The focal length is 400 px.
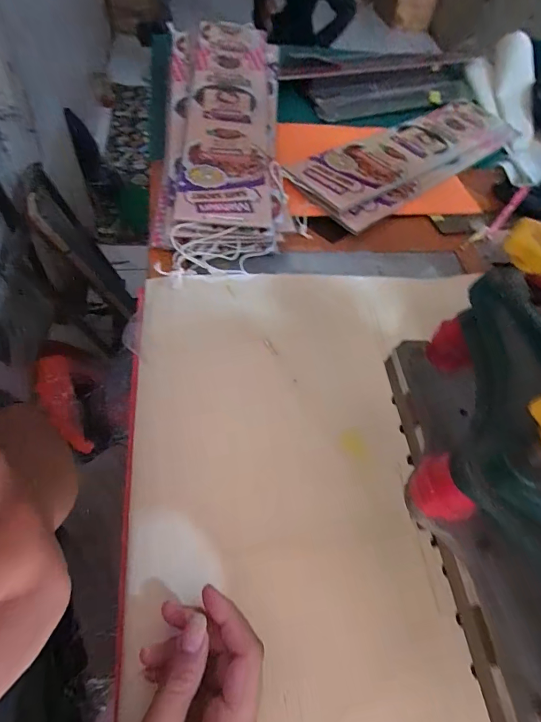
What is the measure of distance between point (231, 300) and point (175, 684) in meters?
0.37

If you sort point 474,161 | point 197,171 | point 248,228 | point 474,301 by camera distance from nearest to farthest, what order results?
point 474,301 < point 248,228 < point 197,171 < point 474,161

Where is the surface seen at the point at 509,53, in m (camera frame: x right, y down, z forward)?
(0.598, -0.770, 0.994)

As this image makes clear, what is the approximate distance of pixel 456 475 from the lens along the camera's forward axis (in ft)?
0.74

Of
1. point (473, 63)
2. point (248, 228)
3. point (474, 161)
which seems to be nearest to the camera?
point (248, 228)

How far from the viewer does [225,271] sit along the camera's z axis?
0.51m

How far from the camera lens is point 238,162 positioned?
600mm

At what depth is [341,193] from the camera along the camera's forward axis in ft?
1.95

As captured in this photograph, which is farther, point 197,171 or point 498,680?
point 197,171

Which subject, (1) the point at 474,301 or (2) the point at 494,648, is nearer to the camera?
(2) the point at 494,648

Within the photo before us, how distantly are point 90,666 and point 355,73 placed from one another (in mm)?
1052

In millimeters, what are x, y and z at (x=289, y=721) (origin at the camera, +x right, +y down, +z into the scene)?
(14, 257, 283)

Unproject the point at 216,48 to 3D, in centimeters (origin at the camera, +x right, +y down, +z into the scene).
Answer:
(-10.2, -59.5, 75.7)

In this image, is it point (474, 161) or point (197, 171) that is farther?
point (474, 161)

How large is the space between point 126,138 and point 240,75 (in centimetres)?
189.4

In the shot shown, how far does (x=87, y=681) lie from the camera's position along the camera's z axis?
1.240 feet

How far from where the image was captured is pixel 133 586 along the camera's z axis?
323 millimetres

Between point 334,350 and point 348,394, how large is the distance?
54 millimetres

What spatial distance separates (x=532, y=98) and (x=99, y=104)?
2161mm

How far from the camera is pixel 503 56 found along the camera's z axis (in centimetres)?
100.1

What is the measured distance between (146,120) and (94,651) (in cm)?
253.1

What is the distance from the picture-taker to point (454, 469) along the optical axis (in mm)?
226

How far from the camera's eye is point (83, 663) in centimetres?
38.5
